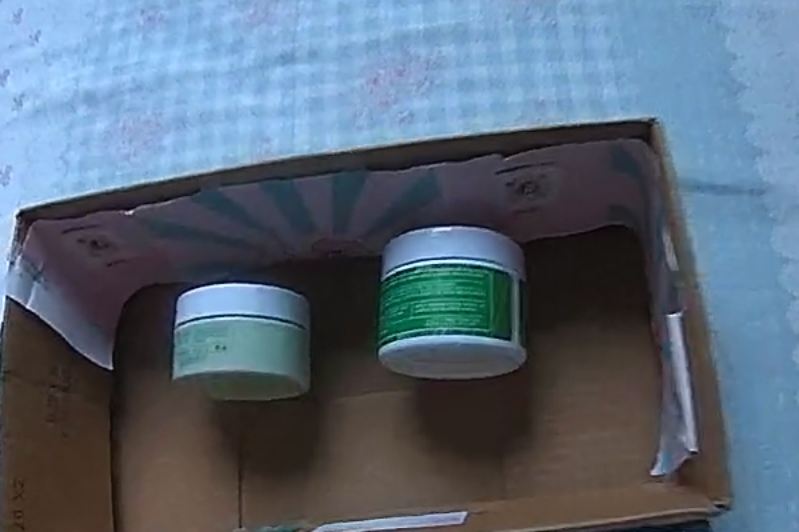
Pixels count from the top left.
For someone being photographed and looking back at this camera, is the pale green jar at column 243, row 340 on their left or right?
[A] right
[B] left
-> [A]
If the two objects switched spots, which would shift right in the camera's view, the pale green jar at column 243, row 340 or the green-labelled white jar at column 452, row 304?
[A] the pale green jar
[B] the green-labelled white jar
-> [A]
